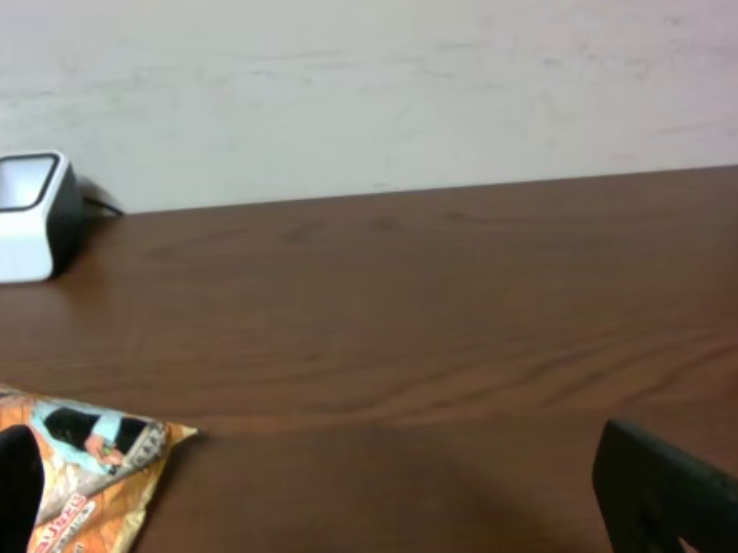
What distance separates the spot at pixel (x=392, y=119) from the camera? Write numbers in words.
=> Fifty-eight centimetres
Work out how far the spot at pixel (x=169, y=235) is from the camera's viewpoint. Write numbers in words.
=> Fifty-four centimetres
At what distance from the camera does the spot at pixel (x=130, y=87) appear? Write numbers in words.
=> Fifty-three centimetres
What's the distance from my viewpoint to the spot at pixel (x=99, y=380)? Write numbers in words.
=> Thirty-six centimetres
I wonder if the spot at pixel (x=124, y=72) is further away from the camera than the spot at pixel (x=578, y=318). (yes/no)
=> Yes
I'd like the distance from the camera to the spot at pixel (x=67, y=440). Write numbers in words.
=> Twenty-four centimetres
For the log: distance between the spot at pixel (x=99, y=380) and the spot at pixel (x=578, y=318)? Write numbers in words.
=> Thirty-four centimetres
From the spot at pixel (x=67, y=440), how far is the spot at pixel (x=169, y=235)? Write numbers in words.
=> Thirty-three centimetres
